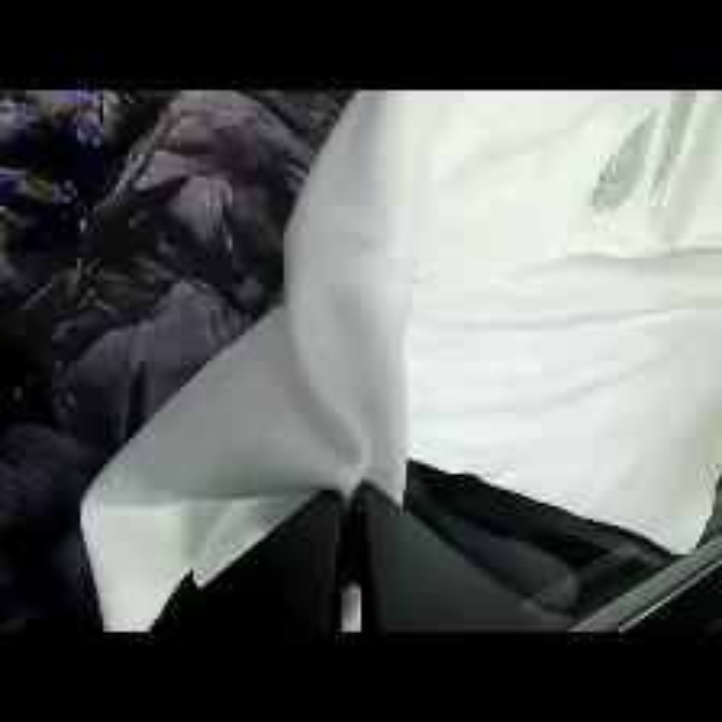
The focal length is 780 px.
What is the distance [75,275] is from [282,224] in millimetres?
75

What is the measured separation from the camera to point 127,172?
23.2 cm

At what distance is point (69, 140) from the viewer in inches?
8.61

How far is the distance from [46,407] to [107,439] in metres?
0.025

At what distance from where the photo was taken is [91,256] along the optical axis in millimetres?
234

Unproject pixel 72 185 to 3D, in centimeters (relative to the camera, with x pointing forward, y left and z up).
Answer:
(22.4, 7.7, 5.5)

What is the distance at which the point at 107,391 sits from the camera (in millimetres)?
253

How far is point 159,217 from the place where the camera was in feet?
0.799

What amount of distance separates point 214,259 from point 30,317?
63 millimetres

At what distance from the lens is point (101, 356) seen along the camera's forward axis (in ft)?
0.812

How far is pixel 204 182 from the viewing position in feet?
0.817

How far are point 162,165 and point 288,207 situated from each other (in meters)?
0.050

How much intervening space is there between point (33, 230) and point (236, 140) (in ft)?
0.233

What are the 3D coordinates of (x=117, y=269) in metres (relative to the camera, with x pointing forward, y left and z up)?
(0.241, 0.069, 0.033)

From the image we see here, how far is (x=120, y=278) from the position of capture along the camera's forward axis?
243 millimetres

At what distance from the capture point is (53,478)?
0.825ft

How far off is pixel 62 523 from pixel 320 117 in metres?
0.164

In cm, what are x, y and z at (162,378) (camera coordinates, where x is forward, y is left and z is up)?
(26.5, 6.0, -0.1)
